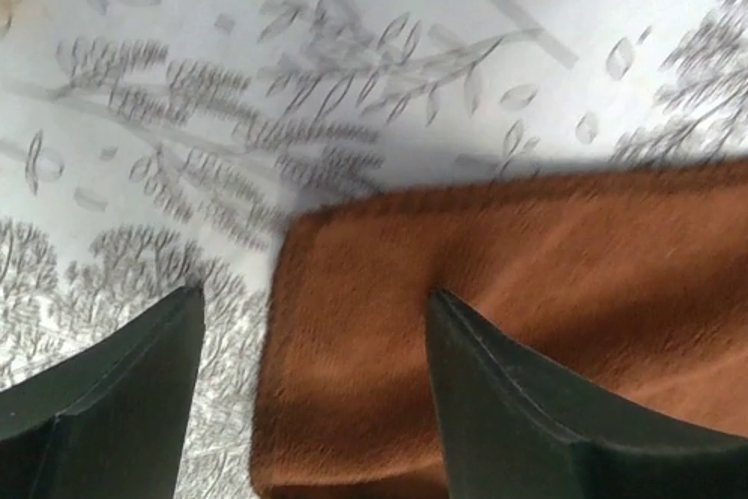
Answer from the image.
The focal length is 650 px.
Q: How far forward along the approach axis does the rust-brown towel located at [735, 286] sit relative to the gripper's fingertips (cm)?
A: 1
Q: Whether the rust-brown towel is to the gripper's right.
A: yes
